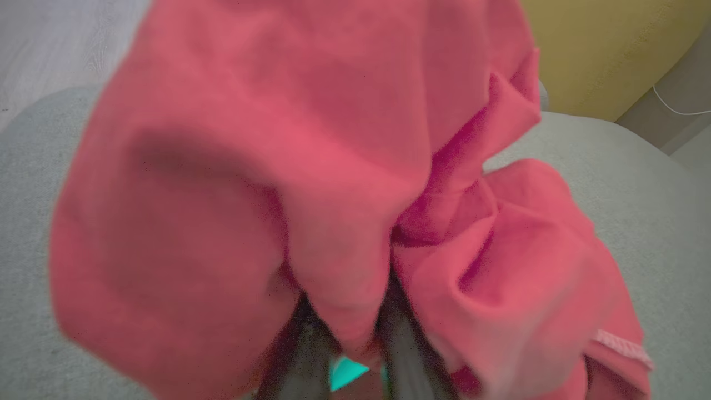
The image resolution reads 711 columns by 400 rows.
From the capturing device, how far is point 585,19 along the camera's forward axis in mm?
639

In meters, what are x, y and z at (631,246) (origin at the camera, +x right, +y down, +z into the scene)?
(0.268, 0.044, 0.259)

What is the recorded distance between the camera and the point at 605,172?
361 millimetres

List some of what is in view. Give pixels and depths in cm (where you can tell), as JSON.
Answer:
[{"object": "red garment", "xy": [278, 139]}, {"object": "grey-green seat", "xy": [611, 184], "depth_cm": 34.1}]

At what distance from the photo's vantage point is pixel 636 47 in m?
0.599

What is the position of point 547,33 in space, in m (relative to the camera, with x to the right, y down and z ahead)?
(0.509, -0.442, 0.710)

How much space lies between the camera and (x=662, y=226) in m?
0.307

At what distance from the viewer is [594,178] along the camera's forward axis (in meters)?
0.338

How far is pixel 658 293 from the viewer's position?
0.734ft

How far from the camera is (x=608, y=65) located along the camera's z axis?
25.11 inches

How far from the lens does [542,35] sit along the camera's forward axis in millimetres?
709
